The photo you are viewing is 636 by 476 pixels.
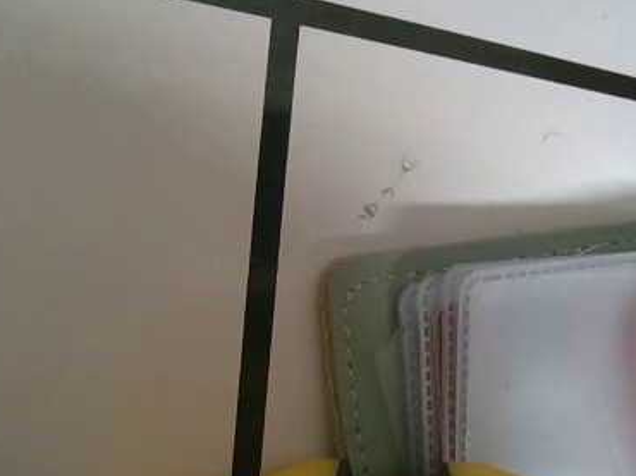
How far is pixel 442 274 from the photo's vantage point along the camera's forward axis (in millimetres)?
97

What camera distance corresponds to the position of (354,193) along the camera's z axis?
0.314ft

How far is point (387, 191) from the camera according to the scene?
0.10 metres

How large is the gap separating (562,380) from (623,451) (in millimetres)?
17

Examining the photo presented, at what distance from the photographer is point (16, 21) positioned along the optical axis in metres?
0.08

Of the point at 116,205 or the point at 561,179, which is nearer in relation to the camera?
the point at 116,205

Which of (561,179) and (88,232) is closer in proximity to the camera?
(88,232)

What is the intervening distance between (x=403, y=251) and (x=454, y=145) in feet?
0.06

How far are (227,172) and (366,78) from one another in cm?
2.4

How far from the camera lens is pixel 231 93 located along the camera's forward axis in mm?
90

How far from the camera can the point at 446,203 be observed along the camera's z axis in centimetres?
10.1

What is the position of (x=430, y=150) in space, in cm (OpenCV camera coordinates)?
(1.7, -1.3, 9.9)

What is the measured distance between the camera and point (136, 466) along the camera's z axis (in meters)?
0.09

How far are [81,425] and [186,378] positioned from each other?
0.01 meters

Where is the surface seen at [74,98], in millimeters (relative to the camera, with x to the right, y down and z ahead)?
(-29, -16, 84)

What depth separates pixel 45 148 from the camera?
3.26 inches

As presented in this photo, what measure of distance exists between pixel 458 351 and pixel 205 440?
0.117ft

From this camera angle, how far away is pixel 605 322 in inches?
3.94

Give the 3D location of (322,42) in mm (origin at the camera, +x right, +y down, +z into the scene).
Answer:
(1, -27, 93)
